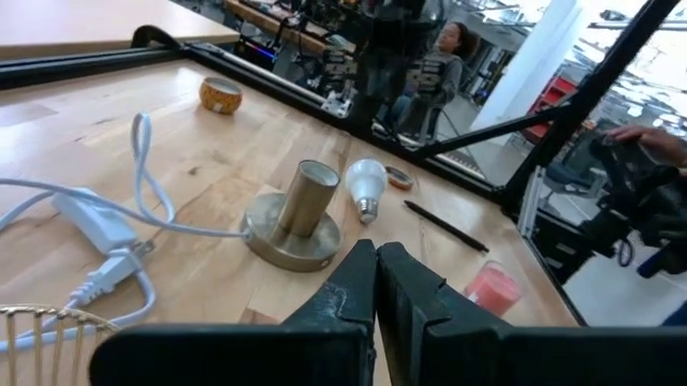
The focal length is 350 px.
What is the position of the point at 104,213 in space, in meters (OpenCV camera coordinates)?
(-0.172, 0.012, 0.246)

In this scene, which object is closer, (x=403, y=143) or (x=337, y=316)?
(x=337, y=316)

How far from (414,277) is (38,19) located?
79.9cm

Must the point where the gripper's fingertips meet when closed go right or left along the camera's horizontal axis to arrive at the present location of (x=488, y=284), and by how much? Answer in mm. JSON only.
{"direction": "right", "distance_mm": 146}

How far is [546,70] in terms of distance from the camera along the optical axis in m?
3.840

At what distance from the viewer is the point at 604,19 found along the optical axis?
3.612 meters

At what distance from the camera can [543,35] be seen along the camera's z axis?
12.288 ft

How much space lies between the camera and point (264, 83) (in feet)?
2.270

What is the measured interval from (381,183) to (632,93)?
3.995 metres

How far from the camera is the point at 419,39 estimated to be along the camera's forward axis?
502mm

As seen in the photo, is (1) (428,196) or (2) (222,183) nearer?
(2) (222,183)

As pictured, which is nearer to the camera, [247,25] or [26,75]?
[26,75]

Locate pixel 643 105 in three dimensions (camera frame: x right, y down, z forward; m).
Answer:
(2.765, -0.846, 3.195)

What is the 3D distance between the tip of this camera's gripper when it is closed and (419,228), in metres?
0.395

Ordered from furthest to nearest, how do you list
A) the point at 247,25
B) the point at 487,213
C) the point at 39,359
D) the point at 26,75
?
the point at 247,25
the point at 487,213
the point at 26,75
the point at 39,359

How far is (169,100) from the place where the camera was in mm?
489

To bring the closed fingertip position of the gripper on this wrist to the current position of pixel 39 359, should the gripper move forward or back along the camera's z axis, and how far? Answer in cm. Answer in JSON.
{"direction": "forward", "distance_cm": 6.2}

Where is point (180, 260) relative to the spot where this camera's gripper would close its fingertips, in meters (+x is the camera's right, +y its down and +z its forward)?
(-0.138, 0.030, 0.160)

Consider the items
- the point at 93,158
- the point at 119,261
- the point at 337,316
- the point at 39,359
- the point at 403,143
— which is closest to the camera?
the point at 337,316

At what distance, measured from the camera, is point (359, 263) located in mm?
86

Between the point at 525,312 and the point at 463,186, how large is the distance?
1.163 ft

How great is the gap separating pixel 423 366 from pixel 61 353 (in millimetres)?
212

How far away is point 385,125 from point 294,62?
1.613 meters

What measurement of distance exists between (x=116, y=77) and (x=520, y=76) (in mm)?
4328

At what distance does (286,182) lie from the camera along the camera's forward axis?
437 millimetres

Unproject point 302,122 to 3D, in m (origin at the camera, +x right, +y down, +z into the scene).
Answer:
(-0.082, -0.137, 0.648)

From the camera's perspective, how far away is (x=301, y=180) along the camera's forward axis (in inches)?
11.89
